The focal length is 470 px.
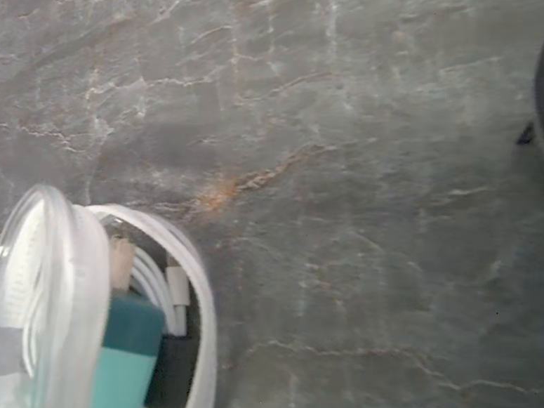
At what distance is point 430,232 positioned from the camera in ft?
0.489

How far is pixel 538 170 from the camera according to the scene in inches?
5.70

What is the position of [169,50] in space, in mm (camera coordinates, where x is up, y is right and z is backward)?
(61, -43, -196)

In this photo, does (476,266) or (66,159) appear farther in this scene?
(66,159)

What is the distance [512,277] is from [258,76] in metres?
0.093

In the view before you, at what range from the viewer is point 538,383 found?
5.32 inches

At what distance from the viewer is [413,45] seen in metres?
0.162

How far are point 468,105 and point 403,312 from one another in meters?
0.056

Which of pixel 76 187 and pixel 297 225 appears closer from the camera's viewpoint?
pixel 297 225

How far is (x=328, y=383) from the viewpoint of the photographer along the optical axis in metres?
0.148

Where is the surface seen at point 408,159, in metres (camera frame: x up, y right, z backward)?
(0.012, 0.036, -0.155)

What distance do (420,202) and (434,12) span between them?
5.5cm

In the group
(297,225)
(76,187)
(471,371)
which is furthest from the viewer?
(76,187)

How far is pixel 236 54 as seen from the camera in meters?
0.183

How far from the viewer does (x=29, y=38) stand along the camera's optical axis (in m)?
0.233

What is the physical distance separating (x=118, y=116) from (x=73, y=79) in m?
0.039

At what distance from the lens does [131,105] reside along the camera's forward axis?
0.643 ft

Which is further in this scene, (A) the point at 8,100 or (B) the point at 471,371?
(A) the point at 8,100

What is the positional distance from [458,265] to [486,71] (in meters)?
0.051

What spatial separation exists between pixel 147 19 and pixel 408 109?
0.116 meters

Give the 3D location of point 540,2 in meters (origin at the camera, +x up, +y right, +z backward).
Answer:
(0.051, 0.067, -0.154)

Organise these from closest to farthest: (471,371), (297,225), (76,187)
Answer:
(471,371) < (297,225) < (76,187)

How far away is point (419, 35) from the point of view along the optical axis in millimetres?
162
